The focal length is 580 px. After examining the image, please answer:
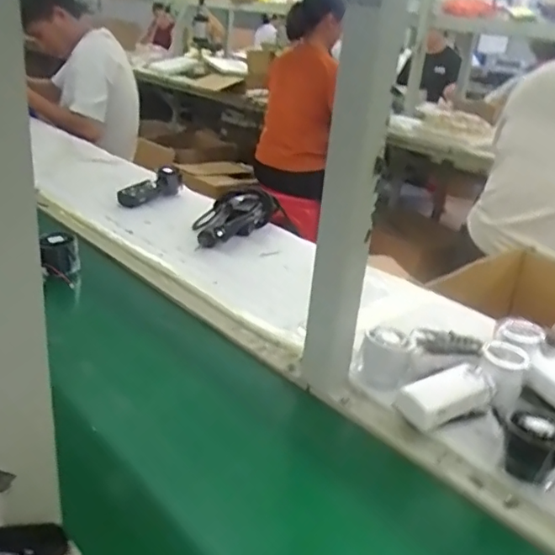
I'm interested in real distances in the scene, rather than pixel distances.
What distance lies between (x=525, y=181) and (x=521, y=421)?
1.280 m

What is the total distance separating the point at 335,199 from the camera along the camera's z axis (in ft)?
1.867

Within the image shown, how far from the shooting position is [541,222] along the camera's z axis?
1.643m

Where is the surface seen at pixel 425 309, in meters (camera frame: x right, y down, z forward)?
(0.222, 0.047, 0.872)

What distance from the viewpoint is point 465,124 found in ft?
6.919

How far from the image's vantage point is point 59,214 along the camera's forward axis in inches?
42.56

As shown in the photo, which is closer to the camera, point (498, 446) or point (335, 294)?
point (498, 446)

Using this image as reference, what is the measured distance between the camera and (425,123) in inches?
85.10

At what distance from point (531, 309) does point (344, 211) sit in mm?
774

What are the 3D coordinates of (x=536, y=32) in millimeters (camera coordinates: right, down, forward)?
(1065, -1006, 2388)

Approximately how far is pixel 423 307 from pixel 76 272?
20.71 inches

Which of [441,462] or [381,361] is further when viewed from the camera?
[381,361]

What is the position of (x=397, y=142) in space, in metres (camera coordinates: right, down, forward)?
(0.451, -0.508, 2.189)

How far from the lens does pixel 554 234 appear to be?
65.41 inches

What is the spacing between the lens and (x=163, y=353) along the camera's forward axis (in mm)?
765

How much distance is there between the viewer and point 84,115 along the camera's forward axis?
1846 mm

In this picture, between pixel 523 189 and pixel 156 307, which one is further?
pixel 523 189

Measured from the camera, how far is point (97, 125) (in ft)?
6.510

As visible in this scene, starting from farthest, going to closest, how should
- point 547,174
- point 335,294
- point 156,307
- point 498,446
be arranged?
point 547,174
point 156,307
point 335,294
point 498,446

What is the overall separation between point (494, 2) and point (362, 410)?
7.469 ft

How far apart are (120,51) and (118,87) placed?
230mm

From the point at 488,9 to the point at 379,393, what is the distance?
89.54 inches

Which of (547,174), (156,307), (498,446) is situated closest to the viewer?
(498,446)
